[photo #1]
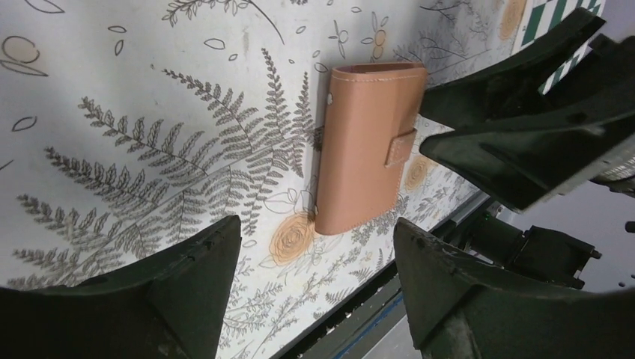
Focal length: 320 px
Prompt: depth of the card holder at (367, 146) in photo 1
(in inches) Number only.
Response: 7.5

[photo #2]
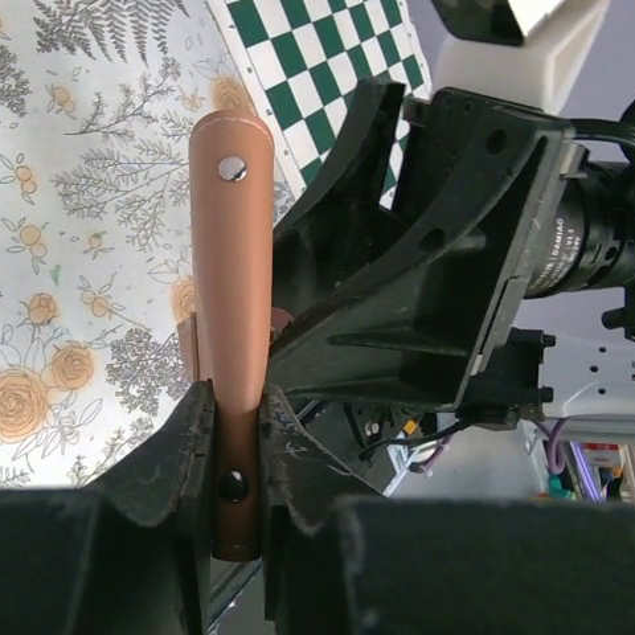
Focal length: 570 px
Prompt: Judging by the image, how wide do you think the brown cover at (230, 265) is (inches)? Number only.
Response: 0.7

